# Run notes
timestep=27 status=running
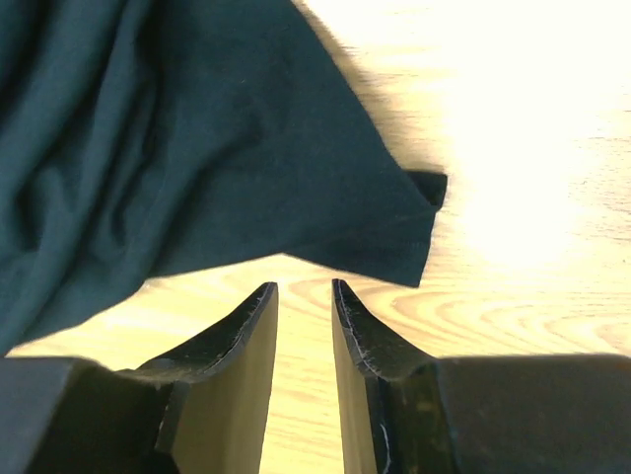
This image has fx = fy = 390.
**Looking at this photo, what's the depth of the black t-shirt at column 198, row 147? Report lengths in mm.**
169mm

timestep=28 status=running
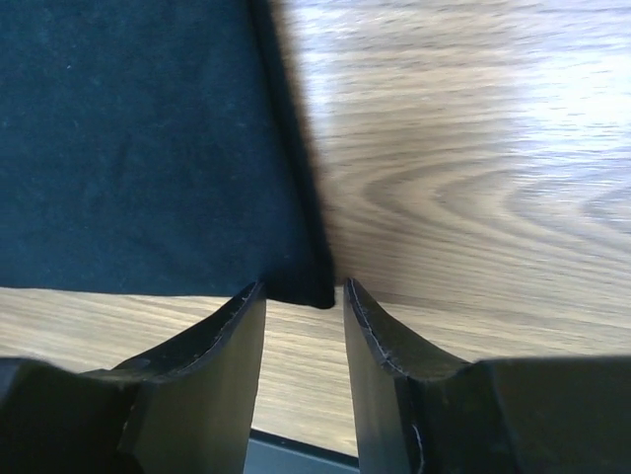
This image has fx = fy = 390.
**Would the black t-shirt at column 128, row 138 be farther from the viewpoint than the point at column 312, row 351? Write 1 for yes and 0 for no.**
0

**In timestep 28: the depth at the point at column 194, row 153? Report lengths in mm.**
133mm

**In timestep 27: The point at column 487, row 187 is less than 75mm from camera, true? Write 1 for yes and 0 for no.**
0

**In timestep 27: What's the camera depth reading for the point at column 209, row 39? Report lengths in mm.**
153mm

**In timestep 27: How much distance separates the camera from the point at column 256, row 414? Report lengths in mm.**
98mm

